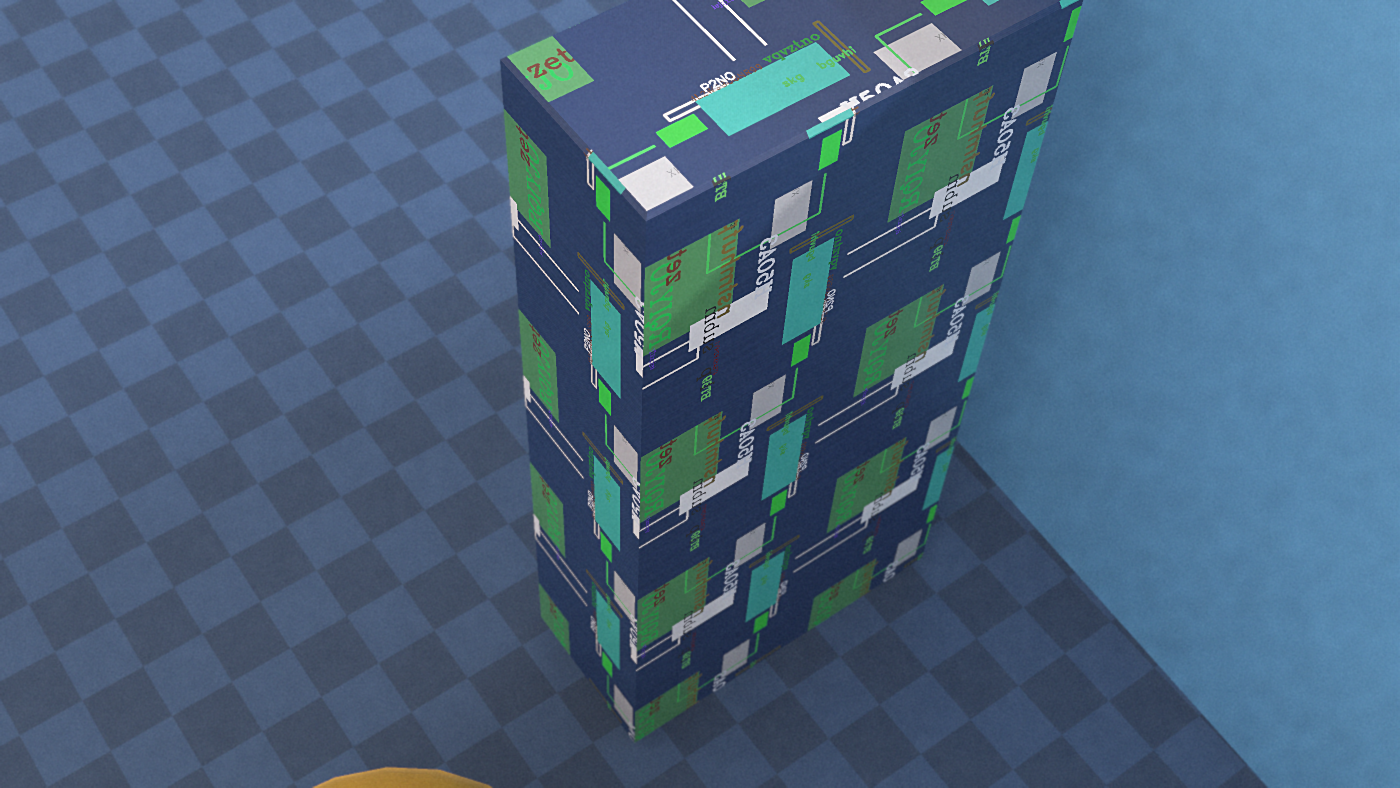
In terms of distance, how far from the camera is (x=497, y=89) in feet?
1.67

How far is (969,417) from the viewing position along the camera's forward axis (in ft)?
1.42

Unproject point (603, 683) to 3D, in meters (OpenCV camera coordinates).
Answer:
(-0.022, 0.065, 0.389)

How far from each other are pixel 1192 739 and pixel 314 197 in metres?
0.27

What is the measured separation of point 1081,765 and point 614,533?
13.5cm

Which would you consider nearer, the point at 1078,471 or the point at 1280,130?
the point at 1280,130

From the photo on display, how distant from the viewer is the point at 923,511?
39.9 centimetres

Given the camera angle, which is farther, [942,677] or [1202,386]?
[942,677]

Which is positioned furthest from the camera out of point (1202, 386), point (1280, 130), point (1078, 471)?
point (1078, 471)

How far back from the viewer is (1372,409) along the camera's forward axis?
12.05 inches

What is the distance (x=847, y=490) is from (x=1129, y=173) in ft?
0.28

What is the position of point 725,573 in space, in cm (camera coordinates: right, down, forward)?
(0.5, 3.7, 35.3)

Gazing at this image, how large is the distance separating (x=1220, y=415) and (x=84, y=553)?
26.2 cm

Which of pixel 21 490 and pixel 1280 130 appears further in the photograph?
pixel 21 490

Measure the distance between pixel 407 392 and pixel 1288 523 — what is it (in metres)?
0.22

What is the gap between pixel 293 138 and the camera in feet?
1.62

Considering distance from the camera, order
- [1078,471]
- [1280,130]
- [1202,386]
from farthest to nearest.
[1078,471] → [1202,386] → [1280,130]

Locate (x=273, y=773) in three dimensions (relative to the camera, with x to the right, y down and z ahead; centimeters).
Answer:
(-9.5, 8.4, 38.4)

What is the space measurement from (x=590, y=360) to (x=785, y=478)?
0.06 meters

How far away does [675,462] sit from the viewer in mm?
304

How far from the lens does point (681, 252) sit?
0.26 metres

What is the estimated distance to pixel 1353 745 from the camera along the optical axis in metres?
0.36

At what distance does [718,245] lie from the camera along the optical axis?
261mm
